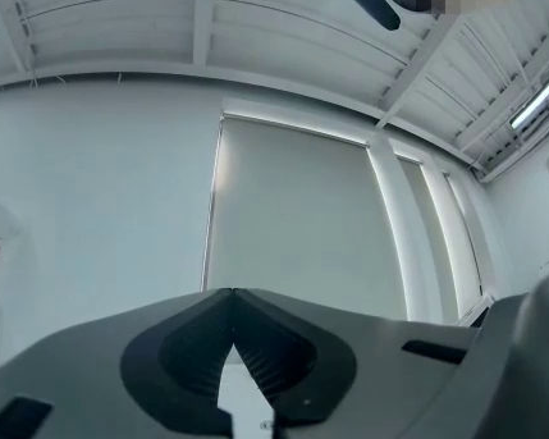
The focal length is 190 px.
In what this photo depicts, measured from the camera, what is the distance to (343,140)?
1839mm

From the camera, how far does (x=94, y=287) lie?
61.9 cm

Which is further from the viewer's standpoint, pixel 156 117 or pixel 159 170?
pixel 156 117

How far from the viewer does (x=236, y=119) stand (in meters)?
1.487

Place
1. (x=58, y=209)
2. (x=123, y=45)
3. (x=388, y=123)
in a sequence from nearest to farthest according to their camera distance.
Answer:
(x=58, y=209), (x=123, y=45), (x=388, y=123)

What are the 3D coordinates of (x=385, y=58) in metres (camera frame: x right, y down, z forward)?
(1.104, -1.416, 1.336)

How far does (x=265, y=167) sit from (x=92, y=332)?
55.32 inches

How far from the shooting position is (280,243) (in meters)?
1.200

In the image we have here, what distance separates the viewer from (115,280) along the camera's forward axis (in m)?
0.671

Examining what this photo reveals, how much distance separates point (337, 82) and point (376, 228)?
1.383 meters

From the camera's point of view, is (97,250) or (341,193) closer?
(97,250)

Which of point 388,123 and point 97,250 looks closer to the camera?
point 97,250

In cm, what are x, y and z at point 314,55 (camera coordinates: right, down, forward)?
(40.0, -137.4, 131.5)

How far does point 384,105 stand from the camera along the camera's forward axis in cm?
174.0

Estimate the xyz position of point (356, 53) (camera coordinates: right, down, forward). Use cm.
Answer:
(79.0, -140.9, 130.1)

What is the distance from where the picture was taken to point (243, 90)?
144.7 centimetres

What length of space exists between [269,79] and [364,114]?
46.11 inches

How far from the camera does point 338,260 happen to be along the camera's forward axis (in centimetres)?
130.1

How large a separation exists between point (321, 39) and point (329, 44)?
0.274 ft

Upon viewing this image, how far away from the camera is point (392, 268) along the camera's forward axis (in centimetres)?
144.9

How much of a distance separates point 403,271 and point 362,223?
1.748 ft

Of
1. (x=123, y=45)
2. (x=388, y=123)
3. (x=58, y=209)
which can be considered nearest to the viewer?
(x=58, y=209)

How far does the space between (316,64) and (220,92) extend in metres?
0.898
